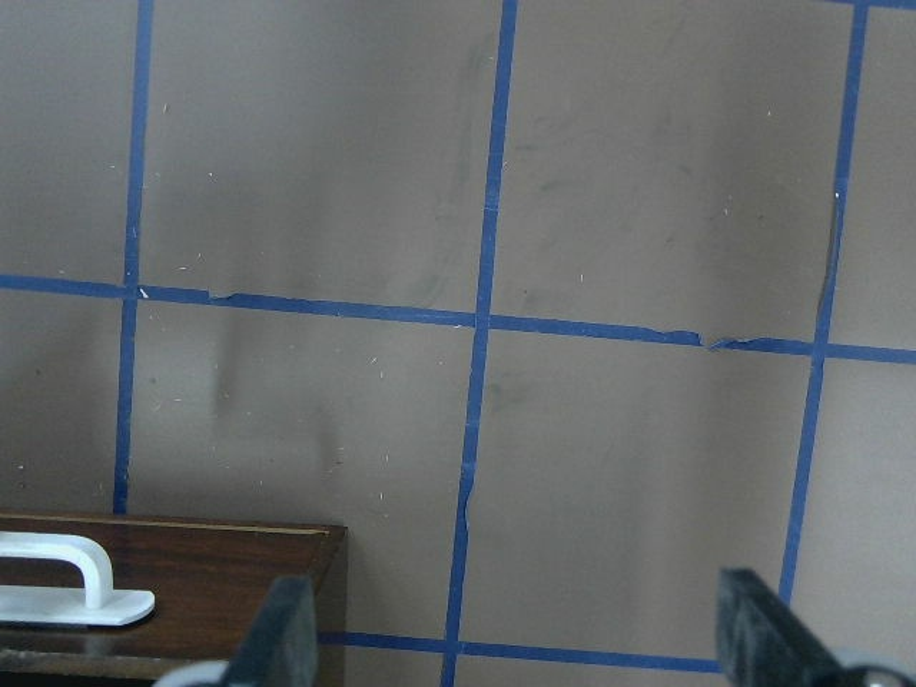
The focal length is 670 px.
Estimate how far the handle near (57,546) sits to the left or right of the gripper tips. Round it. Tell me briefly.
Estimate: 0.22 m left.

In the direction the gripper is pointing, how far off is the handle near (57,546)? Round it. Tell me briefly.
Close to 0.18 m.

